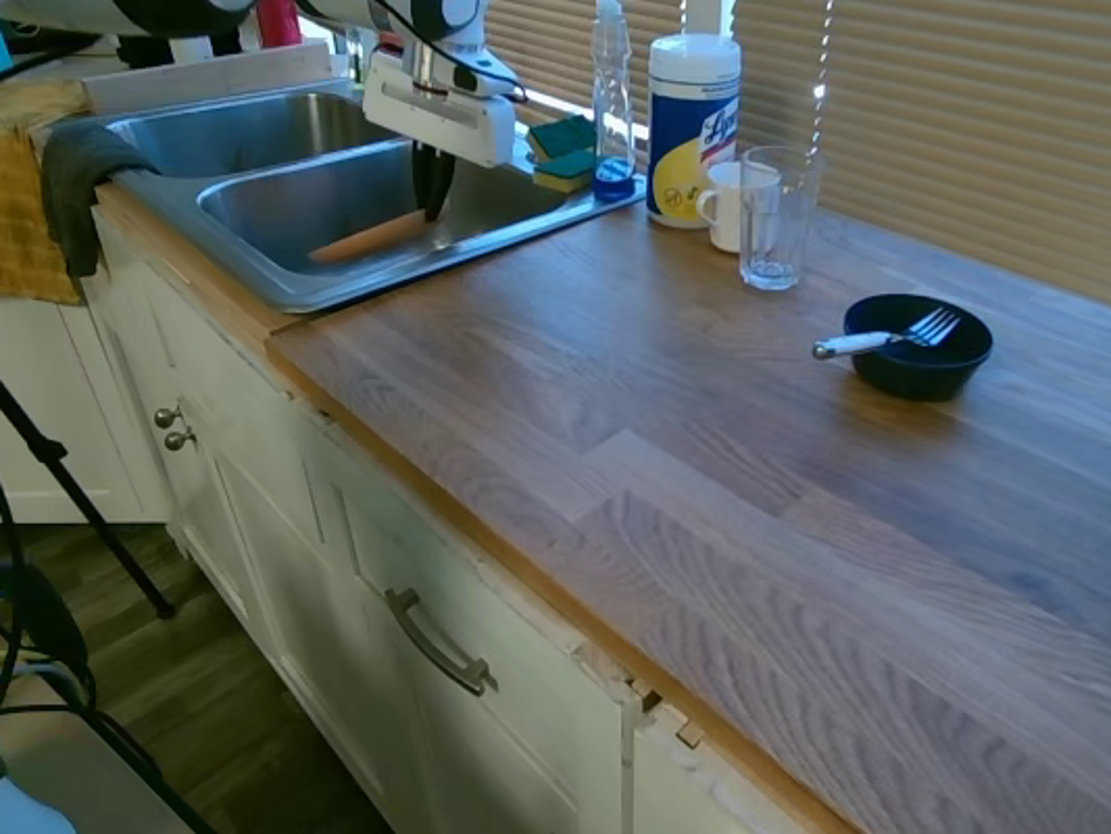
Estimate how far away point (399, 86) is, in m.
0.956
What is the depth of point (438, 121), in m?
0.941
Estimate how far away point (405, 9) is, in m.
0.780
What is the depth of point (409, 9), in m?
0.778
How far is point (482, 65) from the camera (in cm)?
90.0
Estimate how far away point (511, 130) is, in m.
0.930
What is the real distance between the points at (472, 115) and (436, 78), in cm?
5.4
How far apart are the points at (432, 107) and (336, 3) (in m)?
0.164
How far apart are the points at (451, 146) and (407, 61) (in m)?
0.101
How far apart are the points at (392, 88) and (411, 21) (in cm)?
18.7
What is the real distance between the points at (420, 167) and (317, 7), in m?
0.218
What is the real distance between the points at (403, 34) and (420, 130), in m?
0.160
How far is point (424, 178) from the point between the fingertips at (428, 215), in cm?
5.1
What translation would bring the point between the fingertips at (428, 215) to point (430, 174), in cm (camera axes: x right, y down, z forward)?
1.2, -4.4, -3.9
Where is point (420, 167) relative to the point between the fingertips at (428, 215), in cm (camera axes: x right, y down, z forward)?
-0.2, -5.2, -3.4
